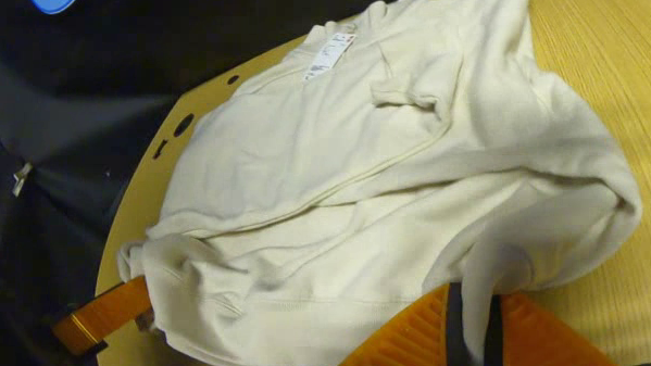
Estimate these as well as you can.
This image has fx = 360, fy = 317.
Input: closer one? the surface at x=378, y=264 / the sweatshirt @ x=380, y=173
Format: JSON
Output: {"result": "surface at x=378, y=264"}
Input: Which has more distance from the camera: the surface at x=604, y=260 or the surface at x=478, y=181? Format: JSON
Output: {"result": "surface at x=478, y=181"}
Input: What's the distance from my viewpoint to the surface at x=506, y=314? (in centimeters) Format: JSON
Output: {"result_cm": 10.8}
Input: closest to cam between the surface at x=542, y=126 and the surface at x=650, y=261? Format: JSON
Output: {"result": "surface at x=650, y=261"}
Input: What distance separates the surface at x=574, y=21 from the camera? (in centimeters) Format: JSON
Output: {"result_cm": 23.0}
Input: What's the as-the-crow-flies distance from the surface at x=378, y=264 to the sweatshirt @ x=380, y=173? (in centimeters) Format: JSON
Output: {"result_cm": 7.4}
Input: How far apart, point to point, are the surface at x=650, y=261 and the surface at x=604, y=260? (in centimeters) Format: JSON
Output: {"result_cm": 2.6}
